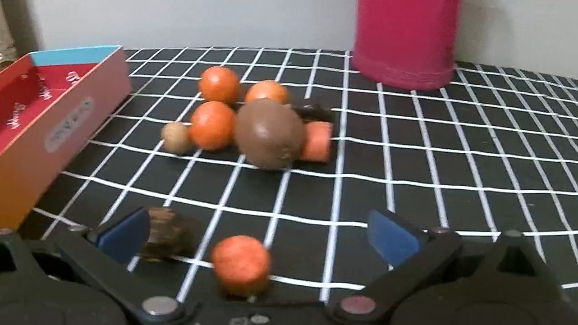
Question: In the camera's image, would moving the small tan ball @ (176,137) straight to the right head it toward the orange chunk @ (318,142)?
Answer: yes

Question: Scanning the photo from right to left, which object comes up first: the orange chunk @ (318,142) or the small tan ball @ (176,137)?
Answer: the orange chunk

